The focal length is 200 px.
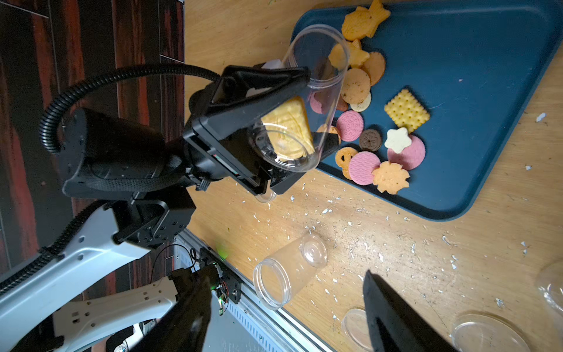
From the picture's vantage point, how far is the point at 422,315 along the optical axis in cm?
26.2

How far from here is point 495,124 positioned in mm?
203

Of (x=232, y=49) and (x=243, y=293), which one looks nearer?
(x=232, y=49)

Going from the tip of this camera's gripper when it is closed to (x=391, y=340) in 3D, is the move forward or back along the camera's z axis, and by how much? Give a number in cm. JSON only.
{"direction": "back", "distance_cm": 1.9}

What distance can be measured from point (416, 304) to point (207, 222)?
0.54 meters

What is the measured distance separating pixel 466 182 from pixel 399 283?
151 millimetres

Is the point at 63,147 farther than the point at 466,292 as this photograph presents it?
No

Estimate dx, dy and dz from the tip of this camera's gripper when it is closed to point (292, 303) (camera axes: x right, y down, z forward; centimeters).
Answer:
(1.5, 20.0, 31.6)

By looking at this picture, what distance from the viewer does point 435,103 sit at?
232mm

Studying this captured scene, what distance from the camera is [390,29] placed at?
254 millimetres

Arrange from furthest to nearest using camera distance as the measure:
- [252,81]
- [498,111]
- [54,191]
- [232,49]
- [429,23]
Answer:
[54,191] > [232,49] > [429,23] > [498,111] > [252,81]

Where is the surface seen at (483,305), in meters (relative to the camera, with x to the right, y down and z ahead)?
(0.225, 0.139, 0.223)

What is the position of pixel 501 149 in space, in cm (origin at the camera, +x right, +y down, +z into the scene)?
(21.6, -2.3, 19.5)

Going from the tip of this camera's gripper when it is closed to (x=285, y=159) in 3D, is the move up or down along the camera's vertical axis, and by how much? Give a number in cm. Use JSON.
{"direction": "up", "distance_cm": 6.2}

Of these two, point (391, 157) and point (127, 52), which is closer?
point (391, 157)

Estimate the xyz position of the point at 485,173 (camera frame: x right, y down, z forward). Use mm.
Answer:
(208, -1, 204)

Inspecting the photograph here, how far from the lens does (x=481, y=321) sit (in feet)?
0.73

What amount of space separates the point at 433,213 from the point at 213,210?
51.6 cm

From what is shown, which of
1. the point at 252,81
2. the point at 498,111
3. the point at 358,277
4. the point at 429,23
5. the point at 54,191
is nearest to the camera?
the point at 252,81

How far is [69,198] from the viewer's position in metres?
0.53

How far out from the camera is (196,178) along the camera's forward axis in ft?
0.65

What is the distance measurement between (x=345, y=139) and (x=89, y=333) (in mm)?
479

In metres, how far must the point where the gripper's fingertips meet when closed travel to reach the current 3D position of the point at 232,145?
0.11

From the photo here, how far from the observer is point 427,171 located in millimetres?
243

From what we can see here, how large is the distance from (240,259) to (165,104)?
0.54m

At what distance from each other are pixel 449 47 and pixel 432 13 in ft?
0.14

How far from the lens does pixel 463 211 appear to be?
8.53 inches
